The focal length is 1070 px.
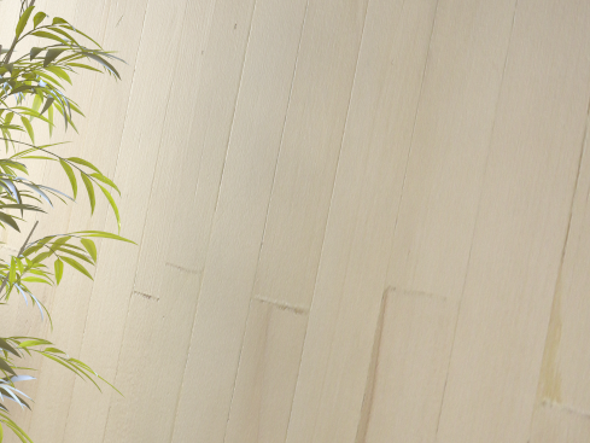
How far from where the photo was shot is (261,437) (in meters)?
2.04

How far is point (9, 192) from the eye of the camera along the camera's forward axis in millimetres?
2074

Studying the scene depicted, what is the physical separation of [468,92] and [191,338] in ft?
2.79

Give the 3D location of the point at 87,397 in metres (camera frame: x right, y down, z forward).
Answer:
(-0.49, 0.41, 2.56)

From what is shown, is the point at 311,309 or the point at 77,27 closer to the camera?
the point at 311,309

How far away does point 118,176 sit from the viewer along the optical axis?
2.61m

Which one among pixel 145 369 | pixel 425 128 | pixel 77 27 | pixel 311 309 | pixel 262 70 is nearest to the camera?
pixel 425 128

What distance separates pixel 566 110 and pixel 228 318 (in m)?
0.88

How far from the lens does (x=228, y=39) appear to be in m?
2.34

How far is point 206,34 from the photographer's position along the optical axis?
241 centimetres

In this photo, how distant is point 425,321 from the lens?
1760 mm

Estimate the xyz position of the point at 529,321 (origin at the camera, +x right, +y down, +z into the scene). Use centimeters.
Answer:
(35, 15, 159)

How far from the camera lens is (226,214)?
225 cm

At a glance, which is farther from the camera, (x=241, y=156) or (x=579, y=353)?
(x=241, y=156)

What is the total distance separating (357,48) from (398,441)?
2.40 feet

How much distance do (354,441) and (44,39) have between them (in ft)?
5.53

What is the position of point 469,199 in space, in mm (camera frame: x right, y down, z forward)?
(285, -36, 1726)

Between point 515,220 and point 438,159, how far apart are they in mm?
208

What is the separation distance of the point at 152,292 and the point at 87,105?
0.62 metres

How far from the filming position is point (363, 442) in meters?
1.83

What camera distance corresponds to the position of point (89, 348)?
259 cm

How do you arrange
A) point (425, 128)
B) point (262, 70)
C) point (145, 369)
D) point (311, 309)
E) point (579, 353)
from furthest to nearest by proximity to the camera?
point (145, 369)
point (262, 70)
point (311, 309)
point (425, 128)
point (579, 353)

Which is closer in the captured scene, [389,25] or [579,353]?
[579,353]
